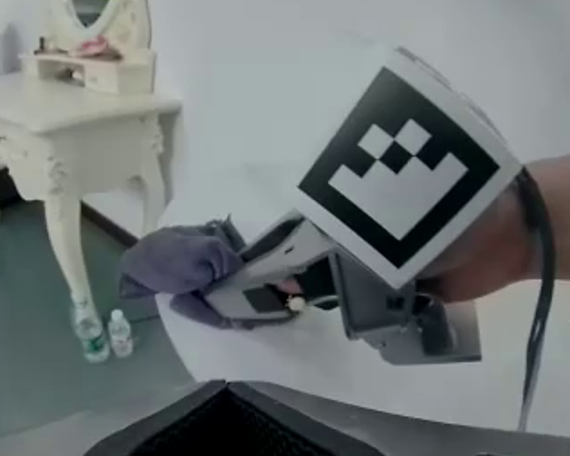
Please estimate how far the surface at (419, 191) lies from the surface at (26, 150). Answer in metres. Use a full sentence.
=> The segment joining the surface at (419, 191) and the surface at (26, 150) has a length of 0.757 m.
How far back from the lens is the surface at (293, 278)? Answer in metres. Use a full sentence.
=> Looking through the camera, the surface at (293, 278) is about 0.147 m away.
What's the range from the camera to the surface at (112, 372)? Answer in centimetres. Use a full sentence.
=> The depth of the surface at (112, 372) is 70.5 cm.
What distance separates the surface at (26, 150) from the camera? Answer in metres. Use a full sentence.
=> In camera coordinates, the surface at (26, 150) has a depth of 0.454 m.
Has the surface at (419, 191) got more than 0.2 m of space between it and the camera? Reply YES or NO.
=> NO
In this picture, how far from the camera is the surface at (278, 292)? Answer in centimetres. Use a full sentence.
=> Measured from the camera, the surface at (278, 292) is 15.6 cm away.
